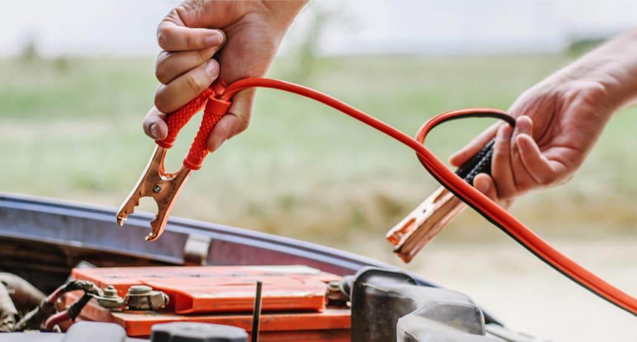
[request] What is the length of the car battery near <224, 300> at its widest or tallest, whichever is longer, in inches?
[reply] 9.8 in
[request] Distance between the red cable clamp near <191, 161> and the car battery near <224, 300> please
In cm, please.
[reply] 12.4 cm
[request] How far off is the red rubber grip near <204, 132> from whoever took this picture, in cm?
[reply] 83.7 cm
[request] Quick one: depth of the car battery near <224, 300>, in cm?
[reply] 86.2 cm
